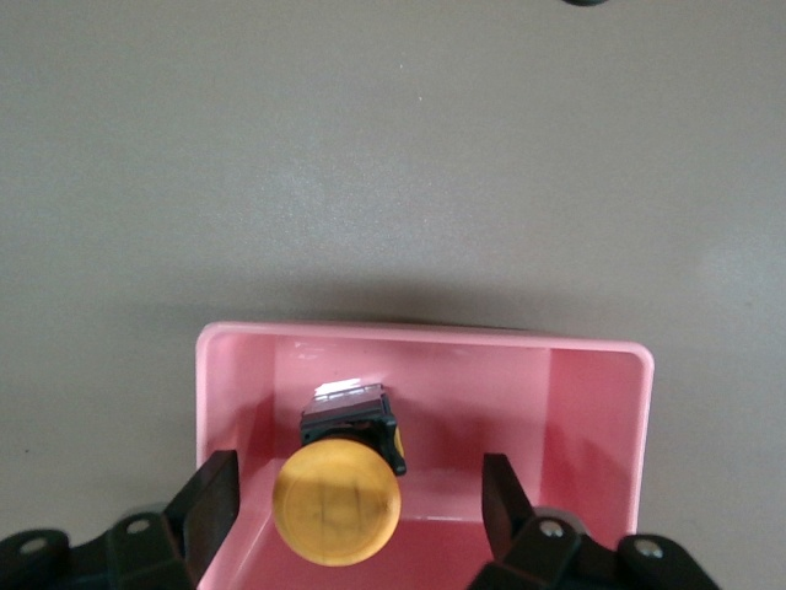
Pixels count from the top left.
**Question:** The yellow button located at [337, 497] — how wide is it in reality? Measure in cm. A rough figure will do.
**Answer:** Best guess: 4 centimetres.

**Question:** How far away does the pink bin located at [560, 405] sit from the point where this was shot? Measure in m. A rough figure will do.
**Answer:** I'd say 0.21 metres.

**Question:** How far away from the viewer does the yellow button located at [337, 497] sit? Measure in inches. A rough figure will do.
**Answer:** Approximately 5 inches.

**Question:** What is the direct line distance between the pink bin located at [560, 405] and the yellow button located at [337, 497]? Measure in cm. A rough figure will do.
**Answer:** approx 11 centimetres

